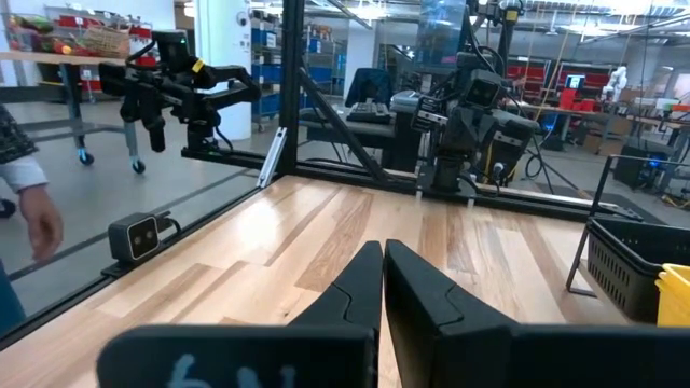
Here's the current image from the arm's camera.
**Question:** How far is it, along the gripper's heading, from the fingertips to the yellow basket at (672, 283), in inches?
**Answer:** Something like 5.3 inches.

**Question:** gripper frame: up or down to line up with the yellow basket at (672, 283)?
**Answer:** It's down.

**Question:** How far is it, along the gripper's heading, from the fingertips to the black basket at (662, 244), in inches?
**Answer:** Something like 10.0 inches.

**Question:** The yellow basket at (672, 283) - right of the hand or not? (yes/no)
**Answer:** Yes.

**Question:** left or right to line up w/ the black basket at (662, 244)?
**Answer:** My answer: right.

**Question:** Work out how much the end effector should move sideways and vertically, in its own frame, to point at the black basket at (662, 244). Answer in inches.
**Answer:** Go 13.6 inches to the right and 5.3 inches down.

